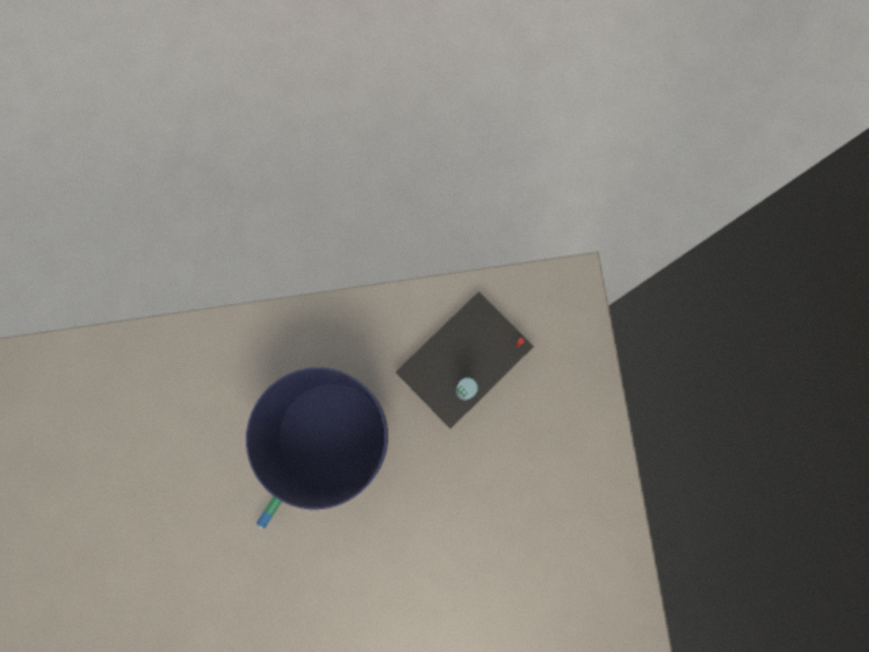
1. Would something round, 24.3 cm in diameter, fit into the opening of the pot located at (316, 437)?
no
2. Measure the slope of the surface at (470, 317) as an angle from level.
0°
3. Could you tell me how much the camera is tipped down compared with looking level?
82°
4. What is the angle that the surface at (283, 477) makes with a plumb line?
6°
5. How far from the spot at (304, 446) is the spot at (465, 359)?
18.3 cm
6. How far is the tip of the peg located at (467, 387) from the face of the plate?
5.0 cm
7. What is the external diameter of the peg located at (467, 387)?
1.9 cm
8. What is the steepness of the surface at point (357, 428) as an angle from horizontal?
0°
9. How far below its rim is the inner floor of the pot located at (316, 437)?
10.1 cm
